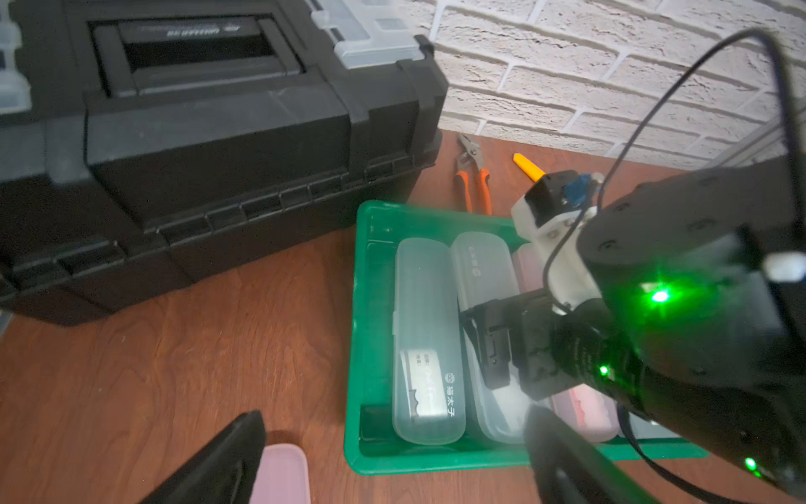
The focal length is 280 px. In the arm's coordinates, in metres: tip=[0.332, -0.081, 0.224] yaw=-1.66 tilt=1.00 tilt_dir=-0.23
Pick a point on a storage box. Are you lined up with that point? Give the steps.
Storage box: at (376, 452)
Where the gripper would land if lowered vertically: (355, 426)
Gap right in the image ≈ 0.021 m
Gap up in the image ≈ -0.018 m
Image right, in the arm's axes = (cos(yaw), sin(yaw)) = (cos(-1.66), sin(-1.66)) = (-0.089, -0.996)
Image up, in the arm's axes = (-sin(yaw), cos(yaw)) = (0.996, -0.089)
Move = gap right * image right + gap up * image up = 0.021 * (-0.089, -0.996) + (-0.018) * (0.996, -0.089) = (-0.020, -0.019) m
New position = tip + move = (0.332, -0.081) + (-0.020, -0.019) = (0.312, -0.100) m
Length of the move = sqrt((-0.020)^2 + (-0.019)^2) = 0.028 m
Lined up (within 0.02 m)? 0.028 >= 0.02, so no
